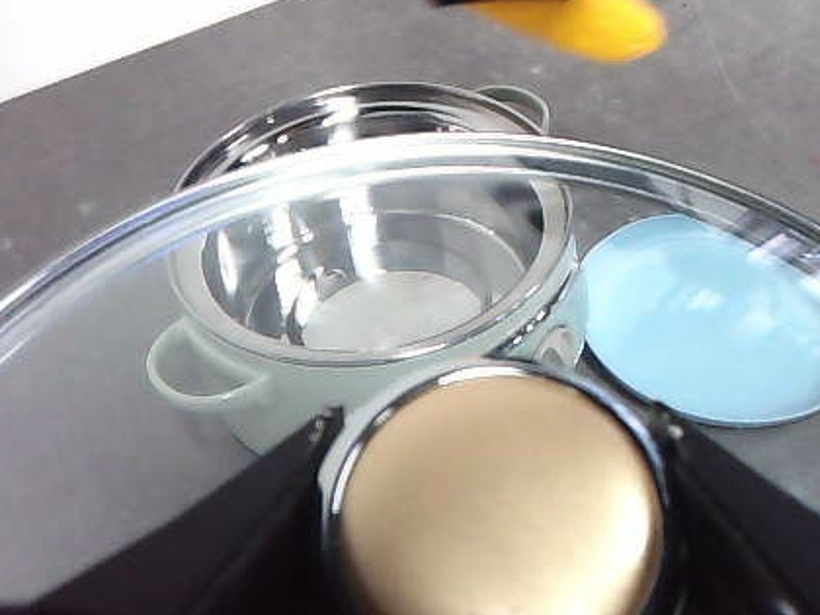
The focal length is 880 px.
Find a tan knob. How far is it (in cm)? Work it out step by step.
Pixel: (500, 547)
Edges: (340, 533), (660, 533)
Apparent size = 660 - 340 = 320 px
Actual size ≈ 3.5 cm
Distance from the camera = focal length × actual size / apparent size = 880 × 3.5 / 320 = 9.6 cm
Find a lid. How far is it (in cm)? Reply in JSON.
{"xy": [36, 450], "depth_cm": 56.1}
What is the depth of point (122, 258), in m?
0.179
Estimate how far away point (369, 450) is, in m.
0.103
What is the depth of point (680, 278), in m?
0.636
